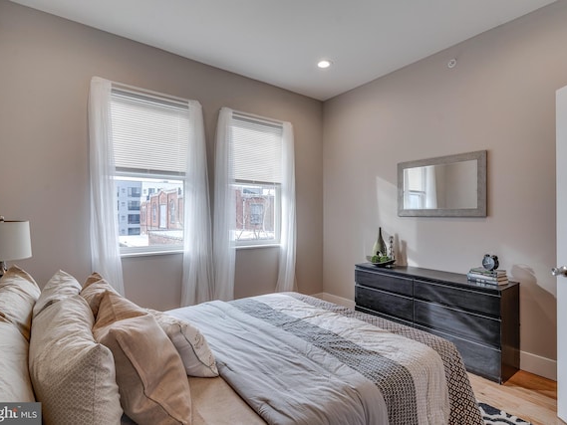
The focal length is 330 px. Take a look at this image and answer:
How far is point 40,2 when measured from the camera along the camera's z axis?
8.44ft

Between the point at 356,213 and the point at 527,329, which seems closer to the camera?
the point at 527,329

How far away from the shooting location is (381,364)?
1409mm

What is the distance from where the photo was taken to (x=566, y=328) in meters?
1.94

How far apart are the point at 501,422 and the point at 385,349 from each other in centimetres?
111

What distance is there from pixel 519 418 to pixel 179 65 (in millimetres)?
4026

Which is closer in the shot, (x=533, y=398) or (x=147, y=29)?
(x=533, y=398)

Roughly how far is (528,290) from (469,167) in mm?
1134

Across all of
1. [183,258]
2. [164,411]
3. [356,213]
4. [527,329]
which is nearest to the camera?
[164,411]

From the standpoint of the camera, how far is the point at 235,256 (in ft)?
12.3

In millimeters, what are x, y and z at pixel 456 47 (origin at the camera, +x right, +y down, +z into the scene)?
(1646, -1568, 3048)

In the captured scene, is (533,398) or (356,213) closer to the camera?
(533,398)

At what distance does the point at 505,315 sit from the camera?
2.43 metres

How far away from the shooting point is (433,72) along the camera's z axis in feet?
10.6

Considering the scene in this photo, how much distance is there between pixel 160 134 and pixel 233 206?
104 centimetres

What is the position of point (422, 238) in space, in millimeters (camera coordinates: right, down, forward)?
(1441, 270, 3348)

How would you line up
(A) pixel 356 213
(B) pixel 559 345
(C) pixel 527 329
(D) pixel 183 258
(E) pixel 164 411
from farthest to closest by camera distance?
(A) pixel 356 213, (D) pixel 183 258, (C) pixel 527 329, (B) pixel 559 345, (E) pixel 164 411

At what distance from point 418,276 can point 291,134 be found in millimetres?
2284

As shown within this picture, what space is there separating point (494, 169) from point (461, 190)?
1.06ft

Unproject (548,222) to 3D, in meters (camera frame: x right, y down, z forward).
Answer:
(2.04, 0.08, 2.45)

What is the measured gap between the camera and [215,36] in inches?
118

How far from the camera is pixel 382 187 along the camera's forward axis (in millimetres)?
3769

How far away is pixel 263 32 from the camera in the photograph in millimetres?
2902
